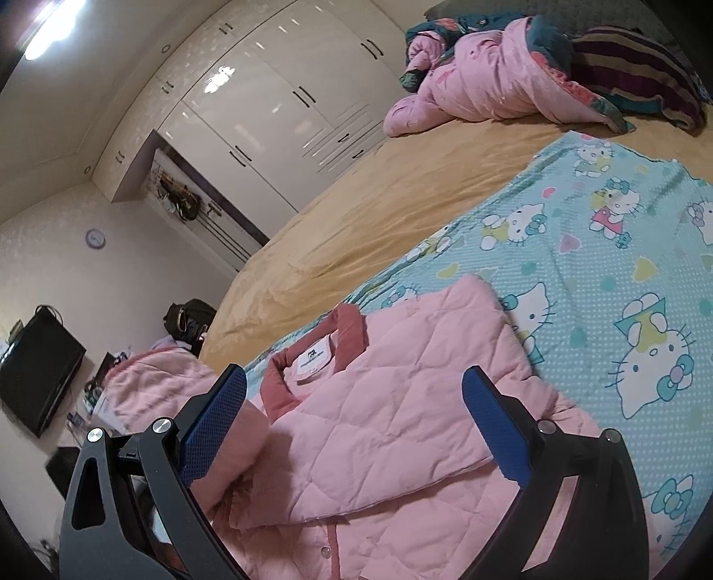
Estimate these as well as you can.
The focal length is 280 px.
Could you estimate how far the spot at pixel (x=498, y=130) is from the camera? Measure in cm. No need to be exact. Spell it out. sixty-one centimetres
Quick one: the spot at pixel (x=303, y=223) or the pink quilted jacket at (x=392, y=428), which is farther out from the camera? the spot at pixel (x=303, y=223)
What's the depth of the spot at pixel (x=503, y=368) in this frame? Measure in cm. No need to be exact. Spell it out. twenty-one centimetres
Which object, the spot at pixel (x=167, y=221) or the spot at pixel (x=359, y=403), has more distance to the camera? the spot at pixel (x=167, y=221)
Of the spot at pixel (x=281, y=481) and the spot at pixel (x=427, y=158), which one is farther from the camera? the spot at pixel (x=427, y=158)
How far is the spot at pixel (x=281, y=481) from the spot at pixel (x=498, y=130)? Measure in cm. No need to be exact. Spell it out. ninety-three centimetres
